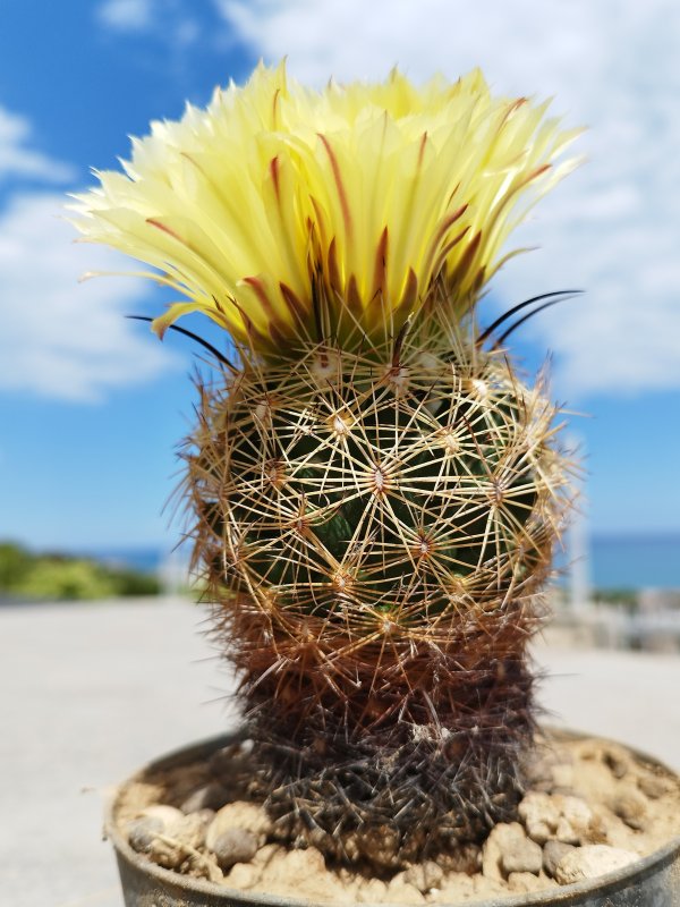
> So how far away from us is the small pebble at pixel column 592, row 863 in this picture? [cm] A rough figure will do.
15 cm.
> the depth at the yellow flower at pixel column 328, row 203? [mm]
151 mm.
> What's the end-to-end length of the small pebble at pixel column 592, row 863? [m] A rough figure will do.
0.01 m.
